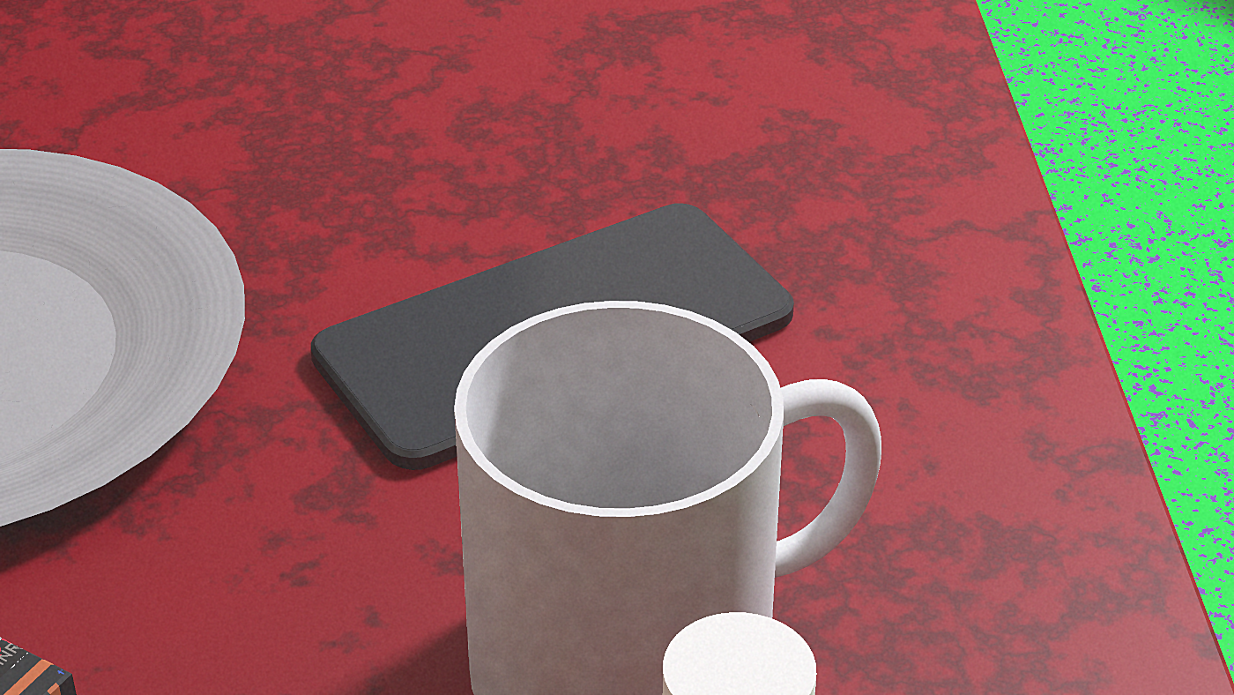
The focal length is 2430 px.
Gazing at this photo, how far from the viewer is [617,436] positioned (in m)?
0.69

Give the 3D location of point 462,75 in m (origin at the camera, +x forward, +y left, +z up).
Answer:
(0.934, 0.060, 0.105)

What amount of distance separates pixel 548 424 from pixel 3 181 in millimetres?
275

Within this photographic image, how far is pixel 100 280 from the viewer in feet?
2.71

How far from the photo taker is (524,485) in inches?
27.26

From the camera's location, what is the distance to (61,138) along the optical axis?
90.1cm

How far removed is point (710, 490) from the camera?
0.61 metres

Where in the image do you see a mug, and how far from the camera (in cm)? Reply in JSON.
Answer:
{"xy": [627, 445], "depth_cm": 69.7}

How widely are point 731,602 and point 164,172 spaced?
0.34 meters

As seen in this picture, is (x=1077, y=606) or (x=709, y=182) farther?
(x=709, y=182)

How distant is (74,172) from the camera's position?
0.86 m

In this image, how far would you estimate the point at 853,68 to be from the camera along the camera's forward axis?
93.7 cm

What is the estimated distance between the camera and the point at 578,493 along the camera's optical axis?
706 mm

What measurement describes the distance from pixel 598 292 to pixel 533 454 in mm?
138

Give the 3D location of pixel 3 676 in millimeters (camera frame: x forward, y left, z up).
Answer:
(571, 145, -78)

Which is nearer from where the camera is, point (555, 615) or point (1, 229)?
point (555, 615)

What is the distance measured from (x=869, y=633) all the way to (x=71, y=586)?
23.6 centimetres

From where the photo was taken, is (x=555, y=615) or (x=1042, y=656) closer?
(x=555, y=615)
